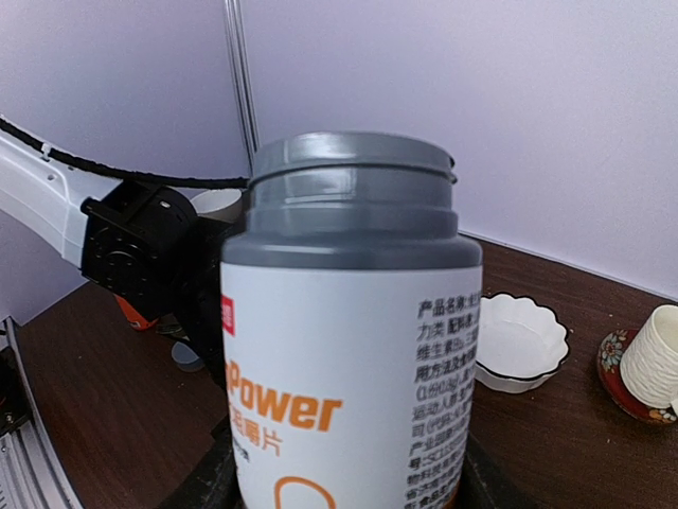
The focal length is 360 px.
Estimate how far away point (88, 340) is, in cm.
45.8
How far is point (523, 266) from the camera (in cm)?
55.0
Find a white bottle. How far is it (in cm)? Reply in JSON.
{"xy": [350, 351], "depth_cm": 5.2}
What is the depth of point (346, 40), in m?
0.629
